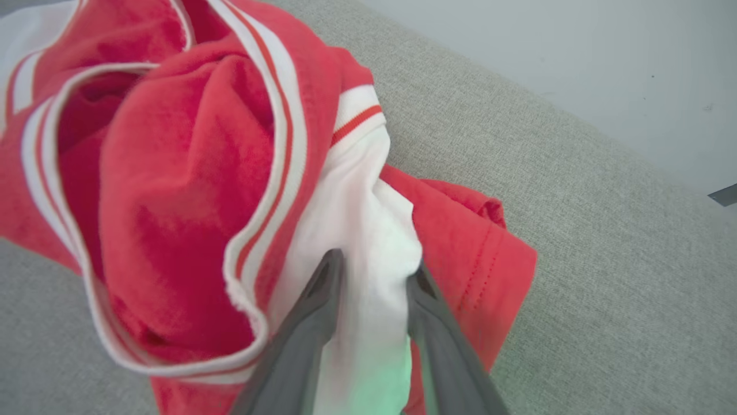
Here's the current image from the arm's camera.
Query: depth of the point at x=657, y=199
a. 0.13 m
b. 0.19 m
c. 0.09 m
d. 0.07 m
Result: b.
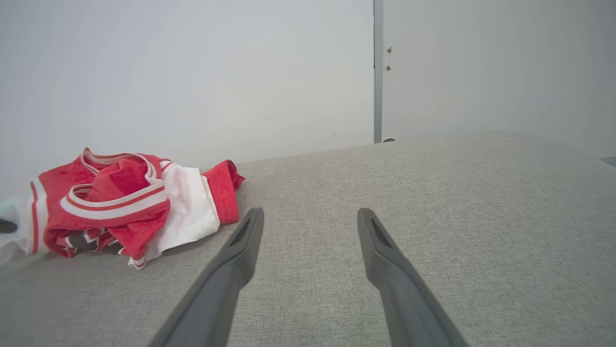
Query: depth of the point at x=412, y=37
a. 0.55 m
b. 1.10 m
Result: a.
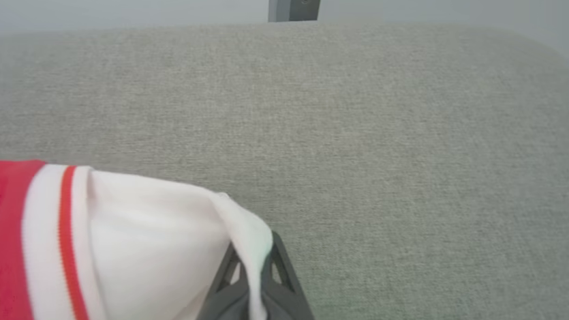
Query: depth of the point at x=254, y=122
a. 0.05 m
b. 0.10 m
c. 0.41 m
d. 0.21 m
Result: d.
